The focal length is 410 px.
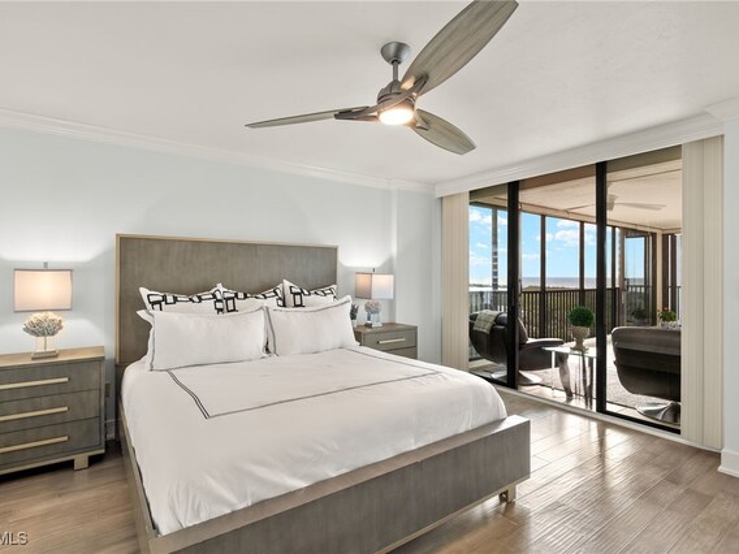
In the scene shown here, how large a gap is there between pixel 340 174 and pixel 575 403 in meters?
3.37

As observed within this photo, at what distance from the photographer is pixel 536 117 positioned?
3.02 meters

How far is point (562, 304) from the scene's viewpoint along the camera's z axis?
14.1ft

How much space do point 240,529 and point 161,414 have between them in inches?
27.9

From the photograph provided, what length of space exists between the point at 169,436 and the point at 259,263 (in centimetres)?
242

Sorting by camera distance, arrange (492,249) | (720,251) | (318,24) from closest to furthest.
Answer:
(318,24) → (720,251) → (492,249)

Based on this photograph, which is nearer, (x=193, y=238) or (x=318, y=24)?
(x=318, y=24)

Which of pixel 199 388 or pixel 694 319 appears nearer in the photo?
pixel 199 388

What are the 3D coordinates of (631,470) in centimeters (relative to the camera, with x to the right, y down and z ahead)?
(178, 131, 284)

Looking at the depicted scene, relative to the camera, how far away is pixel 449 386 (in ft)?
7.63

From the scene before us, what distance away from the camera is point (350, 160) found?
4.11 meters

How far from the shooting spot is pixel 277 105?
274 centimetres

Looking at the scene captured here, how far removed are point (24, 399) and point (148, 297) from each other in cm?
99

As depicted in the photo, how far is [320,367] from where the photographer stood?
2723mm

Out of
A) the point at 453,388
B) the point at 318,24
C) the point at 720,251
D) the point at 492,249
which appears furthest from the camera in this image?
the point at 492,249

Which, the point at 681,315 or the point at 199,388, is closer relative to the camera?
the point at 199,388

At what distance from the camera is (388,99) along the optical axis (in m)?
1.93

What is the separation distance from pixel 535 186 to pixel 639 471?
9.25 ft

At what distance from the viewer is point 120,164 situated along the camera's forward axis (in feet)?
10.8

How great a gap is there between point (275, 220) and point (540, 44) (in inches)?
110

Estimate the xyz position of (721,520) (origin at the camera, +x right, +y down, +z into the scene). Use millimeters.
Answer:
(1899, 1319, 2280)

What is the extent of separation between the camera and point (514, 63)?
2240 mm

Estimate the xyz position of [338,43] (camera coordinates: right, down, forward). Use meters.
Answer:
(-0.16, -1.17, 2.03)
